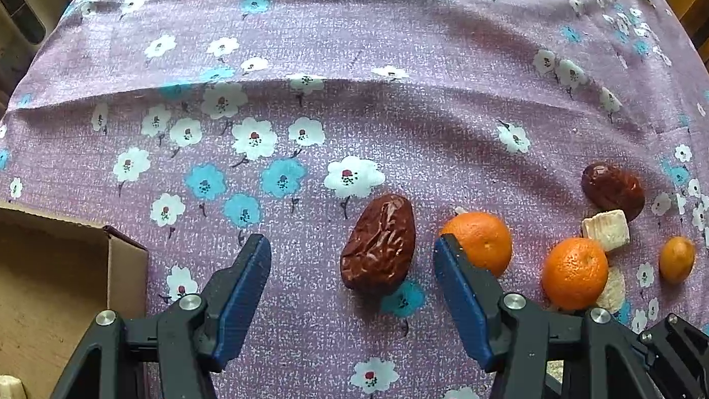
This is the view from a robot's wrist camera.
Q1. The gripper is over the wrinkled red date at column 377, row 253 and must go to the orange at column 484, row 237. Which way across the image should it move, left or right?
A1. right

Q2. To stop the orange at column 484, row 237 from being pushed sideways into the wrinkled red date at column 377, row 253, which side of the orange at column 484, row 237 should a stopper go on, left or right, as the camera sees it?
A2. left

